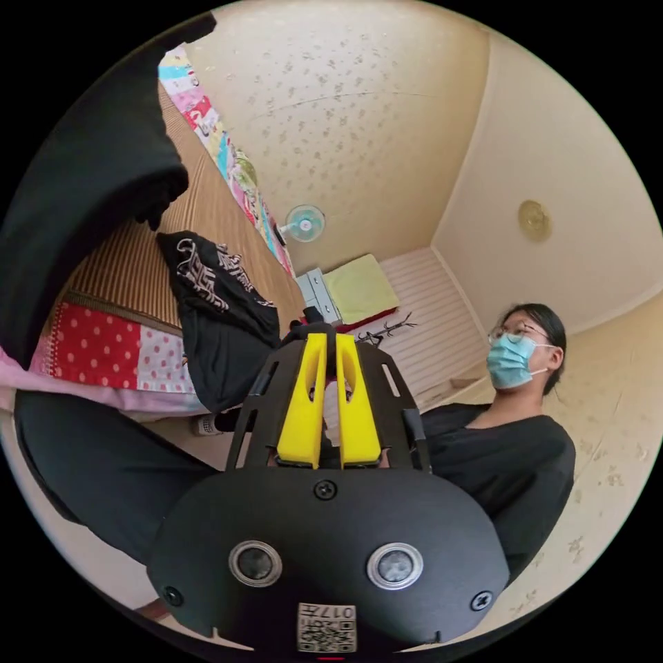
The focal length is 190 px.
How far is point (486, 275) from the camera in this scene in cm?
237.9

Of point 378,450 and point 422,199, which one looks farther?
point 422,199

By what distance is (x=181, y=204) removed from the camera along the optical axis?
0.331 m

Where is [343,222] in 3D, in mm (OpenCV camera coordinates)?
(116, -1522, 2281)

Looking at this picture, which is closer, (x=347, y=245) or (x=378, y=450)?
(x=378, y=450)

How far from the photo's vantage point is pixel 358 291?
2.999 meters

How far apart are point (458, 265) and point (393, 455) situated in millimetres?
3899

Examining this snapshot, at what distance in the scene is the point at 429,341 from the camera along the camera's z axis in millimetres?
3062

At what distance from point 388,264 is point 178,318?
3.595m

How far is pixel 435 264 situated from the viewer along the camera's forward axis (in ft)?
10.840

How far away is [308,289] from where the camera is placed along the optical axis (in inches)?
114.67

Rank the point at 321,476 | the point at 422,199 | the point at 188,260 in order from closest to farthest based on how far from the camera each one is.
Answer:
the point at 321,476 < the point at 188,260 < the point at 422,199

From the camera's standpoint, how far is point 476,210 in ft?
6.239

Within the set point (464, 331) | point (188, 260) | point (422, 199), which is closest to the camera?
point (188, 260)

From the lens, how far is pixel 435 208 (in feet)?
7.848

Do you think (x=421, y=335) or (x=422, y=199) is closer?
(x=422, y=199)

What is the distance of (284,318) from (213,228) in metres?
0.599

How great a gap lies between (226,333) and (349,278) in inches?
112.84

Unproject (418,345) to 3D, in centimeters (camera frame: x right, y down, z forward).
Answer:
(140.0, 11.1, 306.8)

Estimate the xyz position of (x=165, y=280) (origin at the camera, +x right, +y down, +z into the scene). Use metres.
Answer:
(-0.296, -0.103, 0.254)

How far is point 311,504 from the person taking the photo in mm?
42

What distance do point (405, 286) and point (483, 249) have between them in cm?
146.9

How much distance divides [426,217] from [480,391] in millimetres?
2672
